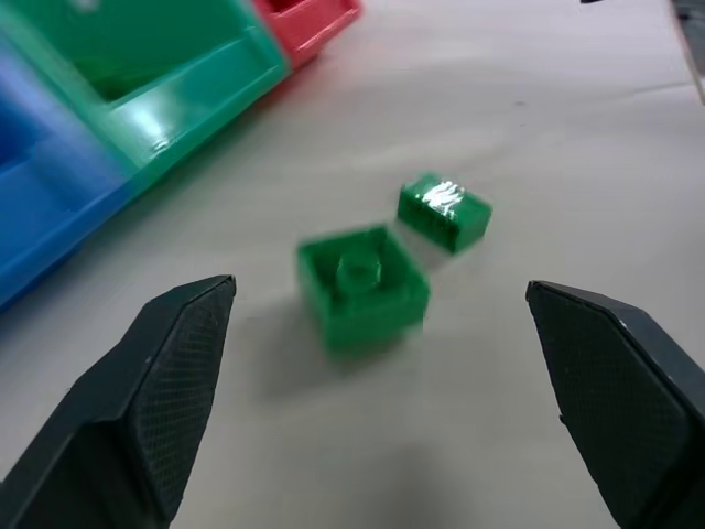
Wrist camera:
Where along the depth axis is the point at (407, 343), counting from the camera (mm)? 141mm
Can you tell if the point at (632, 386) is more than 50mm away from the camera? yes
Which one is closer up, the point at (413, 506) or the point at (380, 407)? the point at (413, 506)
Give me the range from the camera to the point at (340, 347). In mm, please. 135mm
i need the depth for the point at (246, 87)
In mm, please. 188mm
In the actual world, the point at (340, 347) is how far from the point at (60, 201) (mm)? 93mm
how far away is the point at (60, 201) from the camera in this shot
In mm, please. 124mm
